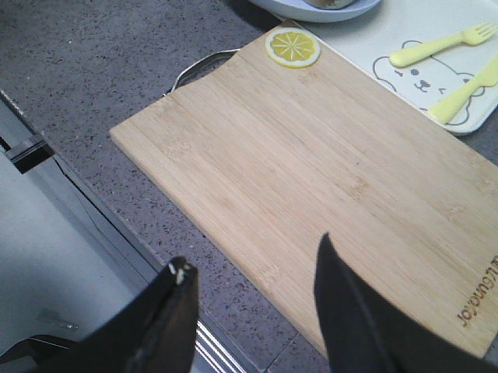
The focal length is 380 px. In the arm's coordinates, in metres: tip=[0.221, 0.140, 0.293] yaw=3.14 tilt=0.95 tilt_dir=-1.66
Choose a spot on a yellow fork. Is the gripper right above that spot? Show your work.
Yellow fork: pixel (443, 45)
Going straight down, the gripper lands at: (230, 362)
Gap right in the image ≈ 0.243 m
Gap up in the image ≈ 0.333 m
Image right, in the arm's axes = (cos(yaw), sin(yaw)) = (cos(3.14), sin(3.14)) = (-1.000, 0.002)
Image up, in the arm's axes = (-sin(yaw), cos(yaw)) = (-0.002, -1.000)
Move = gap right × image right + gap up × image up = 0.243 × (-1.000, 0.002) + 0.333 × (-0.002, -1.000) = (-0.244, -0.333) m
New position = tip + move = (0.221, 0.140) + (-0.244, -0.333) = (-0.023, -0.193) m
Length of the move = √((-0.244)² + (-0.333)²) = 0.413 m
Lined up (within 0.02 m)? 0.413 ≥ 0.02, so no
